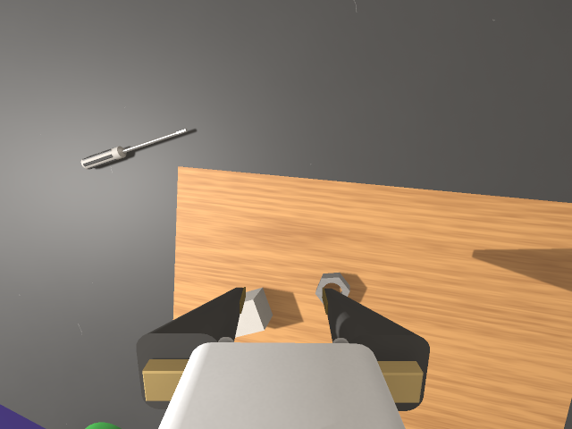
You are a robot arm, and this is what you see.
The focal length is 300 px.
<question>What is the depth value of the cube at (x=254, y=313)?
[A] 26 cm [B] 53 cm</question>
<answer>A</answer>
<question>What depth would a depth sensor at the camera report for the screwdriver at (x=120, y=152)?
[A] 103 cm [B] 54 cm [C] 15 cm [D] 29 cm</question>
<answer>D</answer>
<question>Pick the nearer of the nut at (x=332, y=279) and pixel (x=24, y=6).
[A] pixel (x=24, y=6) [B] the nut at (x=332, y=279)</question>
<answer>B</answer>
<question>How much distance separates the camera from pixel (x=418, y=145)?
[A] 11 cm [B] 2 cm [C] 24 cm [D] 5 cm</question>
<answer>C</answer>
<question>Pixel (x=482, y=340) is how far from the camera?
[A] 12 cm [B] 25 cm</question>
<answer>B</answer>
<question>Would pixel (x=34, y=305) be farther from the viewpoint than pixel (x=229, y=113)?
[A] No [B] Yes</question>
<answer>B</answer>
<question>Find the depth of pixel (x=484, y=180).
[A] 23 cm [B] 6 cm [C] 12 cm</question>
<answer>A</answer>
